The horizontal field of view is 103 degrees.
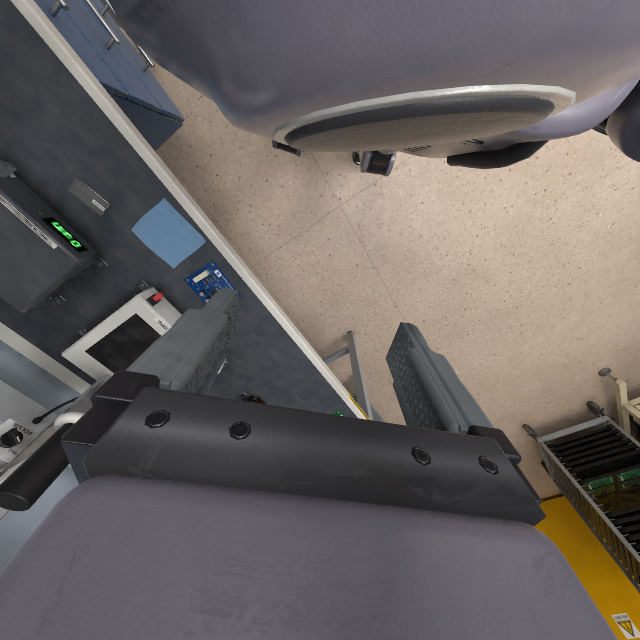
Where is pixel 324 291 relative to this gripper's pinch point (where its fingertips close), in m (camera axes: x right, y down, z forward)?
(0.030, -0.183, 1.442)

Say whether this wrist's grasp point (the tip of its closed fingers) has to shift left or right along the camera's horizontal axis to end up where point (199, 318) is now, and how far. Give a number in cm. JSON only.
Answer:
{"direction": "left", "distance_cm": 5.0}

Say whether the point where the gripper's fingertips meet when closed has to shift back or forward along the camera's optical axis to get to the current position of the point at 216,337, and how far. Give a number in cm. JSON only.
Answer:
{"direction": "back", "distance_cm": 4.7}

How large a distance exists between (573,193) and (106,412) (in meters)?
1.987

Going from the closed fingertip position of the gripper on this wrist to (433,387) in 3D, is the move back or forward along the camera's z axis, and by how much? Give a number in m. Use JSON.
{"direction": "back", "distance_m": 0.050}

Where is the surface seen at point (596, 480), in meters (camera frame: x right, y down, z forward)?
(1.897, 1.101, 1.746)

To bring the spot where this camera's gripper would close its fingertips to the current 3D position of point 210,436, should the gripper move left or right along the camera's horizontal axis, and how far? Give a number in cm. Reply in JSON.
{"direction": "left", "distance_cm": 2.2}

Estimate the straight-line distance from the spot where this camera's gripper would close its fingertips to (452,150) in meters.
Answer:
0.264

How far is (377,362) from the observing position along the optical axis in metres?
1.864

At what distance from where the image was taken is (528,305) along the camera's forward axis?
163.7cm

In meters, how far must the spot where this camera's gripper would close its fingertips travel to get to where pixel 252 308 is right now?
0.573

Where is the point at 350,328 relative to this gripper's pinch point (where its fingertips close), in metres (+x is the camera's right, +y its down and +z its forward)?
(0.208, 0.054, 1.571)

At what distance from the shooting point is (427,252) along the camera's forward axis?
4.842ft

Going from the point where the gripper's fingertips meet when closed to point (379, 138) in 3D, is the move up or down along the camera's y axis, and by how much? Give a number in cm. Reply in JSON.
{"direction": "up", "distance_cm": 4.8}

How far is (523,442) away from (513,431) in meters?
0.207

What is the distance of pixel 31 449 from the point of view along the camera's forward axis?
51.9 centimetres

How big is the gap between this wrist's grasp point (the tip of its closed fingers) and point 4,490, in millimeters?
574

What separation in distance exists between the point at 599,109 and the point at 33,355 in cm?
125.1

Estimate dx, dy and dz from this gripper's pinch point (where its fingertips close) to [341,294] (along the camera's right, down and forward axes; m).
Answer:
(0.137, -0.165, 1.451)

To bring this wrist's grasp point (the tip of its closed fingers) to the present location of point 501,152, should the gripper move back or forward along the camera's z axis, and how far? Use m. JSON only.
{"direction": "forward", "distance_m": 0.079}
